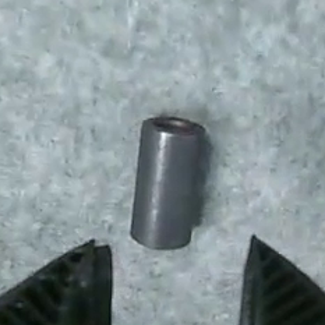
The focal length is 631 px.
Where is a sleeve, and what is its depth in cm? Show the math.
Location: (171, 183)
Opposite edges: (164, 249), (178, 118)
Span in the image = sqrt((178 - 164)**2 + (249 - 118)**2) = 132 px
Actual span ~ 3.7 cm
Distance = focal length * actual span / span in the image = 631 * 3.7 / 132 = 17.7 cm
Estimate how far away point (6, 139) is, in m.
0.18
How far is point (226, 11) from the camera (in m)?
0.16
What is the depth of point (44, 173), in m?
0.18
